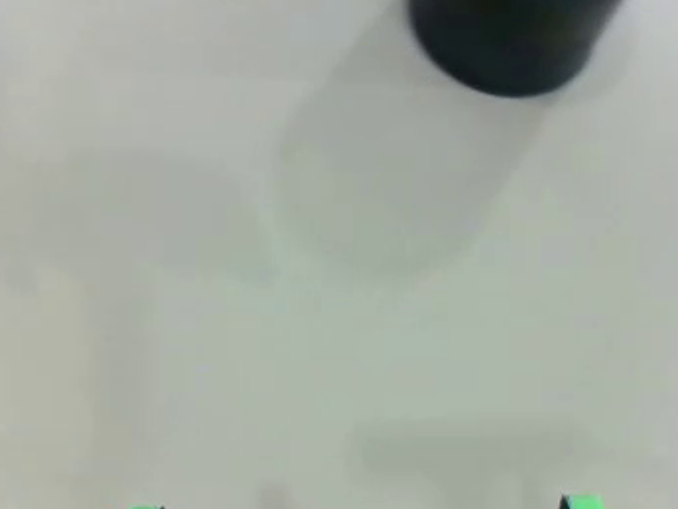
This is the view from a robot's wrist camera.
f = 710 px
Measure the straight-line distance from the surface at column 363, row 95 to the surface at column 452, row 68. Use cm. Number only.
3.7
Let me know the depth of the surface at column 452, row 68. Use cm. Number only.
27.9
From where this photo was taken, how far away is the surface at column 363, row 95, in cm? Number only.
28.4
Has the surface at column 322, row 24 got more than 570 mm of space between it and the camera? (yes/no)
No.
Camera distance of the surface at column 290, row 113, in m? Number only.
0.282
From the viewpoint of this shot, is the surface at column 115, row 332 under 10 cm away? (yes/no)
No.
